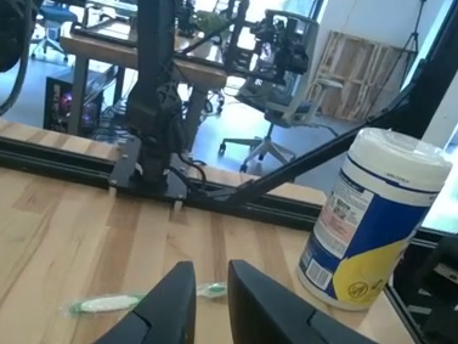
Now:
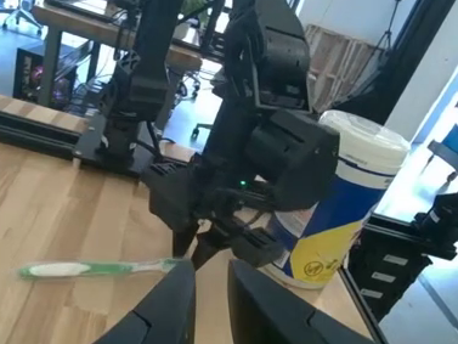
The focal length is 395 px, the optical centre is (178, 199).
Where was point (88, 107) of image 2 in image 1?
[116, 130]
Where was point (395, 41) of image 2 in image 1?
[429, 52]
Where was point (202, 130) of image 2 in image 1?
[229, 145]
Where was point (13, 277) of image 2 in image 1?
[60, 312]
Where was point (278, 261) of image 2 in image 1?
[320, 283]
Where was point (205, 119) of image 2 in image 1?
[232, 133]
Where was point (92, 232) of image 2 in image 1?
[133, 261]
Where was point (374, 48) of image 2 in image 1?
[401, 50]
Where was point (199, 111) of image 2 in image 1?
[225, 125]
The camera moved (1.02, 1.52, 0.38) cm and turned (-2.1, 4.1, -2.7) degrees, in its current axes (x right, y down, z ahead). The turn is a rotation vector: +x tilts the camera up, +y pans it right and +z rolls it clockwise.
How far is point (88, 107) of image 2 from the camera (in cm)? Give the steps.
In image 1: (116, 130)
Lens distortion: small
Without the rotation = (116, 130) rotated by (2.1, -4.1, 2.7) degrees = (90, 110)
Disparity in y = 110 − 107 = 3 px, too small to triangulate
Depth ≈ 260.2 cm
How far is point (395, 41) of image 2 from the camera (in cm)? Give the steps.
In image 1: (429, 52)
Lens distortion: small
Without the rotation = (429, 52) rotated by (2.1, -4.1, 2.7) degrees = (401, 53)
Disparity in y = 53 − 41 = 12 px
Pixels from centre = 53 − 199 = -146 px
Depth = (focal length × move down − pixels from centre × move ahead) ÷ disparity = (395 × 1.52 − (-146) × 0.38) ÷ 12 = (600.4 − (-55.48)) ÷ 12 = 655.88 ÷ 12 = 54.7 cm
